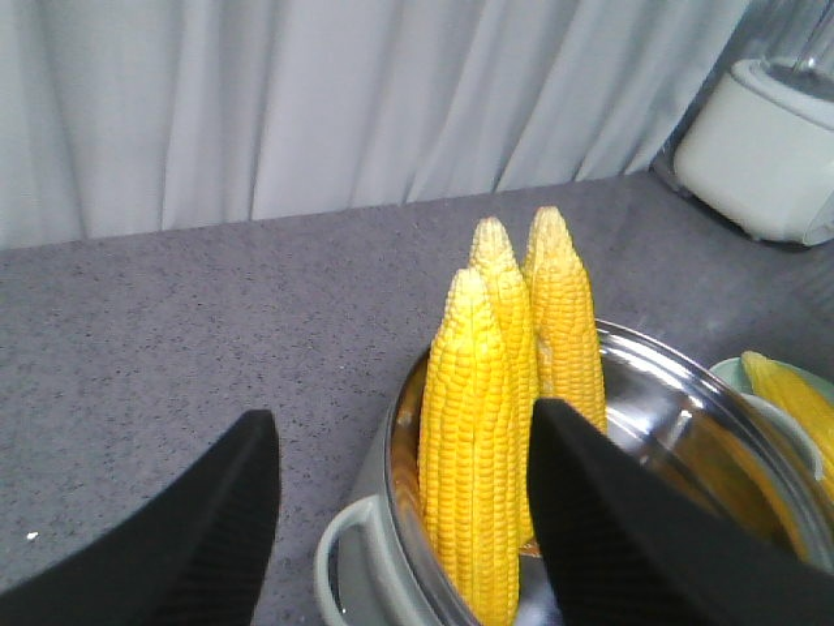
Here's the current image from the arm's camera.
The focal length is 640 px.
| gripper advance to level with the pot | 239 mm |
| lateral correction for the pot | right |
